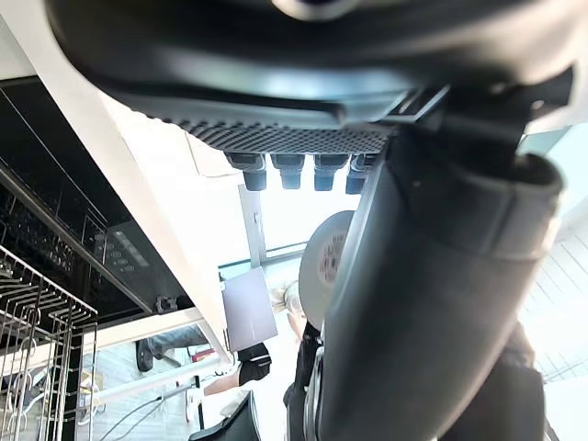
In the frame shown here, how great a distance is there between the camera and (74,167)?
12.73 inches

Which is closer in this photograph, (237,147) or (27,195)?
(237,147)

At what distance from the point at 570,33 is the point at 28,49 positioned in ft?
1.093

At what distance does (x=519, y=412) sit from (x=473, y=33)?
9.1 centimetres

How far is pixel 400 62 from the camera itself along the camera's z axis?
0.043 meters

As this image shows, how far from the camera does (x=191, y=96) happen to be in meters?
0.051

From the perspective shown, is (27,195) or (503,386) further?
(27,195)

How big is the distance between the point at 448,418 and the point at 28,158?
43.9cm

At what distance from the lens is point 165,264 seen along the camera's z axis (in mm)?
519

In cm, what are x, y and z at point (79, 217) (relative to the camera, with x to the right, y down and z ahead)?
(-32.2, -2.3, 38.7)

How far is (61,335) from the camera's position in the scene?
0.601 m

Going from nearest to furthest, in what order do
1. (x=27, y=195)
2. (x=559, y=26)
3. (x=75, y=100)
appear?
(x=559, y=26) < (x=75, y=100) < (x=27, y=195)

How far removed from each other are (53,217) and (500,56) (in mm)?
508

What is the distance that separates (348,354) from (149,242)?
481 millimetres

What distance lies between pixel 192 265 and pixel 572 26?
56.2 centimetres

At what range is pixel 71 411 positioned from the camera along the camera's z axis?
49.6cm

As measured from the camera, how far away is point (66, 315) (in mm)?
587

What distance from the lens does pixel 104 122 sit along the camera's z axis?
0.283 meters

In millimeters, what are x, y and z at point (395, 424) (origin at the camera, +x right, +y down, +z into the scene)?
(20, 43, 62)

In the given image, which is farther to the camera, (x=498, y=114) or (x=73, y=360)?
(x=73, y=360)

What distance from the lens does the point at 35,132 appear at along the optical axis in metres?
0.281

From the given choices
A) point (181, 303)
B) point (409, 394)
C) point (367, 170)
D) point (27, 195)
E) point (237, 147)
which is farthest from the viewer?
point (181, 303)

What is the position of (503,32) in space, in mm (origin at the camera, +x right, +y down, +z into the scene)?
(27, -28, 38)
